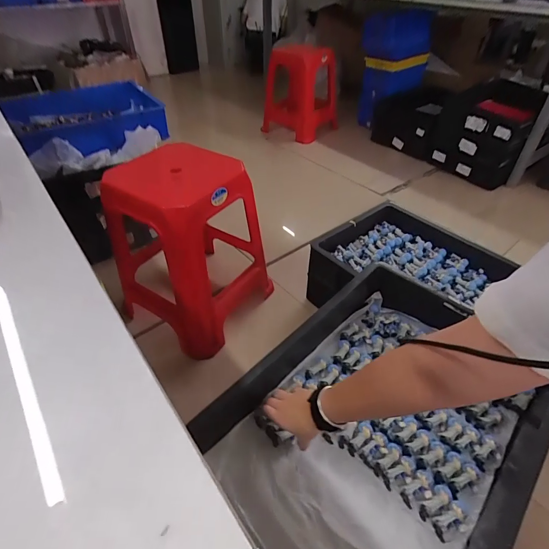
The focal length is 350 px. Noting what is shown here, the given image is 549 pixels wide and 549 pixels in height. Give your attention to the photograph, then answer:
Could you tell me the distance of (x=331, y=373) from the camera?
72.1 cm

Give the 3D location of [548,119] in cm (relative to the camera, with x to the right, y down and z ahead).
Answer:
(123.8, -70.0, 157.2)

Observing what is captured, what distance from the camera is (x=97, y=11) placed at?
2010mm

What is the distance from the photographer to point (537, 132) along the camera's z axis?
1.612 metres

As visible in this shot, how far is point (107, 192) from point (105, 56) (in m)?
1.799

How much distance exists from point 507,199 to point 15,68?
2766mm

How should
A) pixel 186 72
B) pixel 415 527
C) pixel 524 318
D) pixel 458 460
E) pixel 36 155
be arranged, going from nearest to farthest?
1. pixel 524 318
2. pixel 415 527
3. pixel 458 460
4. pixel 36 155
5. pixel 186 72

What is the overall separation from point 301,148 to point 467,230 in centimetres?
97.1

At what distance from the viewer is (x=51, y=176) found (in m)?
1.062

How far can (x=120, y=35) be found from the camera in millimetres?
2245

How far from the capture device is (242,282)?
1.108 meters

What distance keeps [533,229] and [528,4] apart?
89.1 centimetres

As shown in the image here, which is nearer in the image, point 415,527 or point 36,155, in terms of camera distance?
point 415,527

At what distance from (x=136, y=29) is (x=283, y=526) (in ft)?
7.358

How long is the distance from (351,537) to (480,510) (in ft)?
0.692

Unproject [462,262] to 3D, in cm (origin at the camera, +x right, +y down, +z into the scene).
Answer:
(57.0, -3.6, 106.5)

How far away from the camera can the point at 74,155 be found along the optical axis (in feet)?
3.528

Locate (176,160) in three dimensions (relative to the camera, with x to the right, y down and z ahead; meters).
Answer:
(-0.253, -0.294, 0.909)

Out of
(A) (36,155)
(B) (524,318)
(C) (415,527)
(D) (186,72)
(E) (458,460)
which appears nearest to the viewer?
(B) (524,318)

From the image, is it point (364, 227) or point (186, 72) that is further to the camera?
point (186, 72)

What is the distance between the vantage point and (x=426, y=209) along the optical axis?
1737mm

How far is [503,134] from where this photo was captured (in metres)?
1.562

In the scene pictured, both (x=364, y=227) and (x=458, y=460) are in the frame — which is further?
(x=364, y=227)
